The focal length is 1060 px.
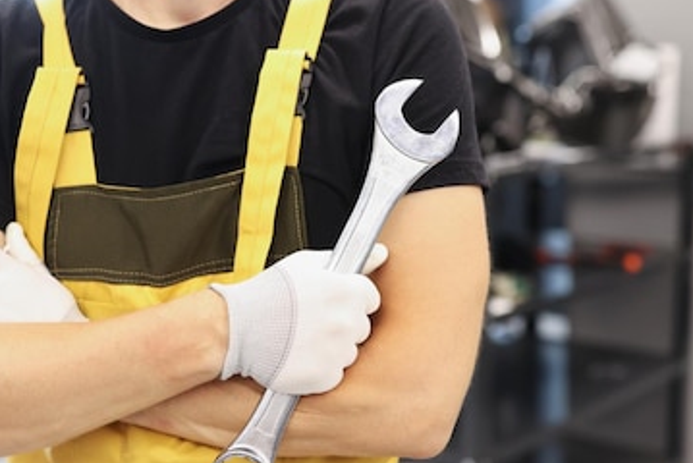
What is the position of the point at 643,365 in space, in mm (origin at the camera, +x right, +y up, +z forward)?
(923, -418, 3318)

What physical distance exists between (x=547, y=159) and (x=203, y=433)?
6.40 ft

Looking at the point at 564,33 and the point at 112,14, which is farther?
the point at 564,33

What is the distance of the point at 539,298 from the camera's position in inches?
109

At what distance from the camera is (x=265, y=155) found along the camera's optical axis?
105cm

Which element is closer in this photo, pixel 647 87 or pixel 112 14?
pixel 112 14

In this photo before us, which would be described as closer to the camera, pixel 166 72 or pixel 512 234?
pixel 166 72

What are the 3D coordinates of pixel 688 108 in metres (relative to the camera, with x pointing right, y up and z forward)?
(1.08, 0.39, 3.43)

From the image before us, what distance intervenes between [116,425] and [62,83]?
0.35 m

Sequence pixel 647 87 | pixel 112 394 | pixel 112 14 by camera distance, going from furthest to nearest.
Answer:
pixel 647 87 → pixel 112 14 → pixel 112 394

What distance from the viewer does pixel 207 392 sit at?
989 mm

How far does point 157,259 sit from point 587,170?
2.12m

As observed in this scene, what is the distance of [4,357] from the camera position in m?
0.95

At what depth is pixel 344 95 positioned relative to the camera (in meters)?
1.08

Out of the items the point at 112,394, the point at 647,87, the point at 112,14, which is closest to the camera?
the point at 112,394

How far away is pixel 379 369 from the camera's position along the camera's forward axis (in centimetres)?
102

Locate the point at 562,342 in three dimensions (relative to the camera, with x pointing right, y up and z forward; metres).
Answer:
(0.74, -0.38, 3.64)

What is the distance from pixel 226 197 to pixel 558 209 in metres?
2.55

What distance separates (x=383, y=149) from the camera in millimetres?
1001

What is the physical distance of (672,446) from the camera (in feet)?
11.2

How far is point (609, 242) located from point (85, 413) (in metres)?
2.65

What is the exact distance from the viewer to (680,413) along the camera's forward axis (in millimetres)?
3410

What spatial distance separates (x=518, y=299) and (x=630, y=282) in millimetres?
882
